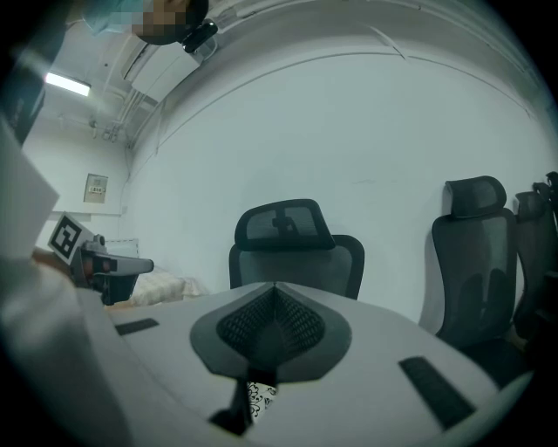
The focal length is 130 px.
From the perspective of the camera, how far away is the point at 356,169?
18.40 inches

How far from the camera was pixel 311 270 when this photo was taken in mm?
416

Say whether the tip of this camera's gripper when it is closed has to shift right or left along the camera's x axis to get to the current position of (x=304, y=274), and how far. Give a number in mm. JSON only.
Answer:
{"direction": "right", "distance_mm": 96}

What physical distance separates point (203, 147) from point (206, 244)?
67.6 cm

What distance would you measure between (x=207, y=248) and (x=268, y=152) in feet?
2.096

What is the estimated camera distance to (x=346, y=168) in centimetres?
48.1

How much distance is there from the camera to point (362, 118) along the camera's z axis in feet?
1.483

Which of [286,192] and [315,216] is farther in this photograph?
[286,192]

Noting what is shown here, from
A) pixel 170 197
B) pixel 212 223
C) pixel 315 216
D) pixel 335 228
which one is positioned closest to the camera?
pixel 315 216

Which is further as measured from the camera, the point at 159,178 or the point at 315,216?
the point at 159,178

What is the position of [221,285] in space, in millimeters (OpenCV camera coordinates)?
(-331, 380, 683)

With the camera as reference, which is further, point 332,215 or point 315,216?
point 332,215

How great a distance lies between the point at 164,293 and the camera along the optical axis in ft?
1.641

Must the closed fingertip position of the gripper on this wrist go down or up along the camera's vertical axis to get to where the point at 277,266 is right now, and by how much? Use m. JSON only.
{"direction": "down", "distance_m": 0.117}

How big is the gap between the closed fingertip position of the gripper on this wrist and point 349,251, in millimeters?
370

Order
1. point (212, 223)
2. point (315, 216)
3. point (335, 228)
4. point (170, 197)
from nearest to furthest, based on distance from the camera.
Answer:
point (315, 216) → point (335, 228) → point (212, 223) → point (170, 197)

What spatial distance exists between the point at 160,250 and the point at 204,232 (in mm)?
718

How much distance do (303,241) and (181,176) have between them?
3.454ft

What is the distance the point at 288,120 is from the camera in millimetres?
584

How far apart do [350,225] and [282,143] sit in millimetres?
485

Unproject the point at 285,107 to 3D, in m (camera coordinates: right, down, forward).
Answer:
(0.040, -0.616, 0.593)

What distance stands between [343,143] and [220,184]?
26.40 inches

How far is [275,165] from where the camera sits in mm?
594

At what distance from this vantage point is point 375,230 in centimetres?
43.5

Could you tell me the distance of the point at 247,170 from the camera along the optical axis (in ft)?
2.137

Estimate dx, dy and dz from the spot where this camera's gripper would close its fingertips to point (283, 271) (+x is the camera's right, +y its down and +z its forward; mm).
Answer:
(27, 131, 344)

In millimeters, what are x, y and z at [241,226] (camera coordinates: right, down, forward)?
(-135, 23, 480)
